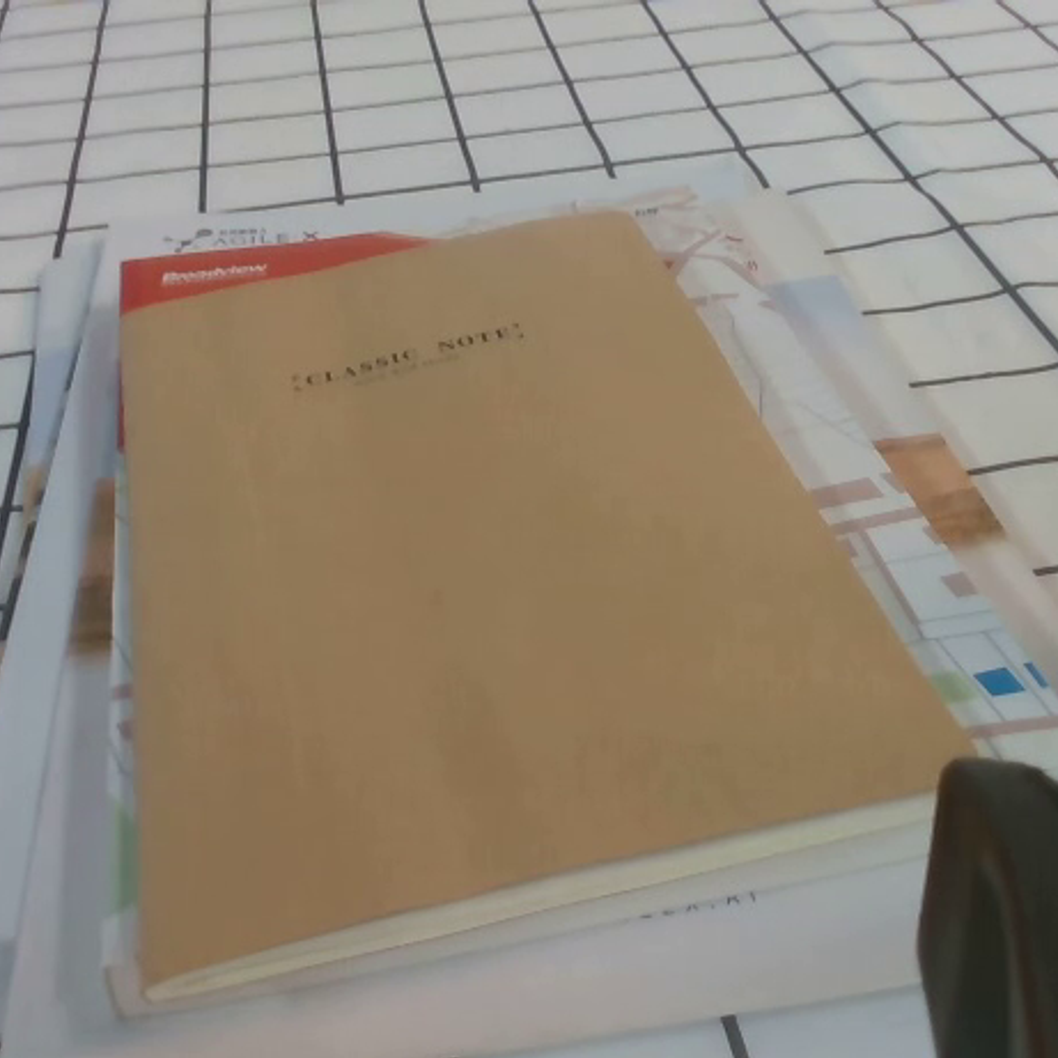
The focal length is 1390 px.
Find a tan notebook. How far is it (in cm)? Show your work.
Pixel: (501, 613)
Opposite edges: (137, 660), (820, 519)
Apparent span = √((820 - 137)² + (660 - 519)²) = 697 px
Actual span ≈ 13.9 cm
Depth = focal length · actual span / apparent span = 1390 · 13.9 / 697 = 27.7 cm
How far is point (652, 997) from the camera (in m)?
0.235
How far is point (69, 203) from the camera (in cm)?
49.7
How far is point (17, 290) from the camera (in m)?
0.451
